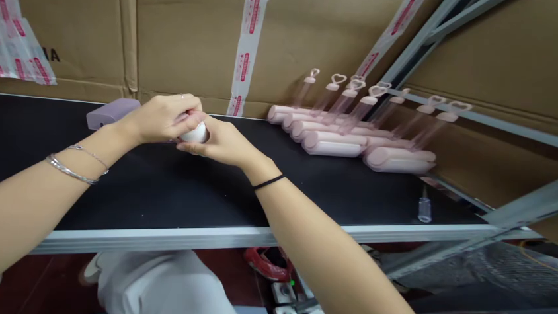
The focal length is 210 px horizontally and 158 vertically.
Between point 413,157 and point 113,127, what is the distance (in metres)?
0.537

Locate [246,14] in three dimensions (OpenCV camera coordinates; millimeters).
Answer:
(-56, -368, 365)

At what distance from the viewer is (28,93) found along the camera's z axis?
308 mm

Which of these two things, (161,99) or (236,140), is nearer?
(161,99)

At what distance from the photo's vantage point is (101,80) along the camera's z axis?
349 mm

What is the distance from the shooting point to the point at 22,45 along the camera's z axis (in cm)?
24.9

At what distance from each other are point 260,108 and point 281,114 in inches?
2.48

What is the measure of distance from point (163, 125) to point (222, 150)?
0.264 ft

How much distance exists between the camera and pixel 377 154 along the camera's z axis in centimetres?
49.5

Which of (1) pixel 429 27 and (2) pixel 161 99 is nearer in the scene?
(2) pixel 161 99

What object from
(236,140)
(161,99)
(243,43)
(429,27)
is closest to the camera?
(161,99)

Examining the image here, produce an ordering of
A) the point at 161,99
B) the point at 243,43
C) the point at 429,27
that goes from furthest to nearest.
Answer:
1. the point at 429,27
2. the point at 243,43
3. the point at 161,99

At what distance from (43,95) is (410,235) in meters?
0.773

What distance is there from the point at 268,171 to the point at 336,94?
1.162 ft

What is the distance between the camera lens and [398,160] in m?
0.492

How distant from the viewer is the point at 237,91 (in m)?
0.488

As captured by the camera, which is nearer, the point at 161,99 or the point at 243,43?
the point at 161,99

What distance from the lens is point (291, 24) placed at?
16.38 inches

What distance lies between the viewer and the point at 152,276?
352mm

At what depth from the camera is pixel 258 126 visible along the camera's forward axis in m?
0.528

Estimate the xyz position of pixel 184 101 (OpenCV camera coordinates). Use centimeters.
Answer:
(-10.7, -8.4, 21.7)

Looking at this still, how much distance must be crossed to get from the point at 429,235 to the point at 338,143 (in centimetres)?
22.4

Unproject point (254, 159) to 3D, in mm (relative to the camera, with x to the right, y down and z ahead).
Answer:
(-30, 4, 262)
